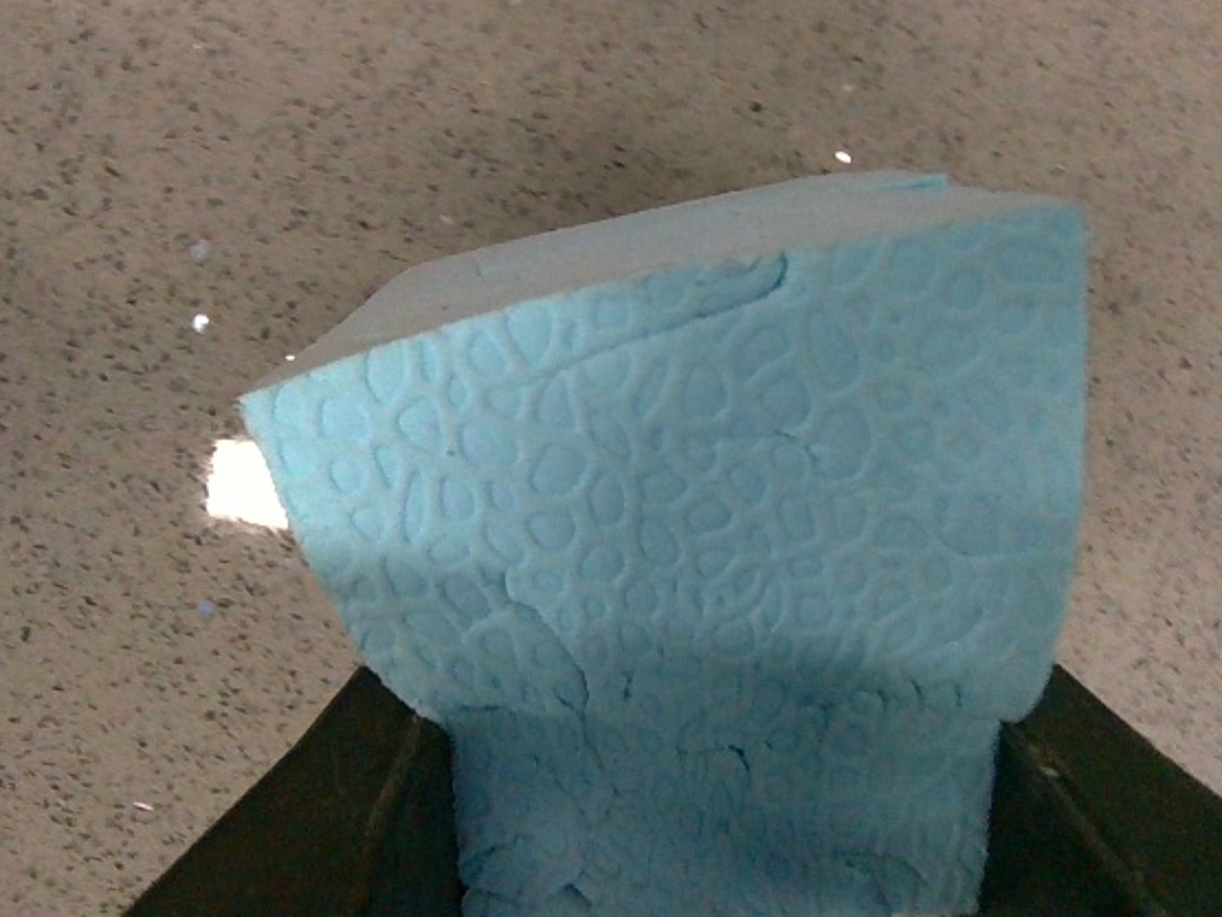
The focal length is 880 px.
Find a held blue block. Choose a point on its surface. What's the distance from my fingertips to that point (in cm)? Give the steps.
Where the fingertips would meet: at (692, 561), depth ≈ 10.2 cm
Held blue block: at (715, 566), depth ≈ 6.7 cm
Ahead = object depth - fingertip depth = 6.7 - 10.2 = -3.5 cm
Right of the fingertips ≈ -0.2 cm
Down from the fingertips ≈ -0.6 cm
Straight-line distance = √(ahead² + right² + down²) = √((-3.5)² + (-0.2)² + (-0.6)²) = 3.6 cm
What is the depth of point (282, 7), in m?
0.20
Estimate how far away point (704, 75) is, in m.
0.22
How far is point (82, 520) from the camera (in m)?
0.21
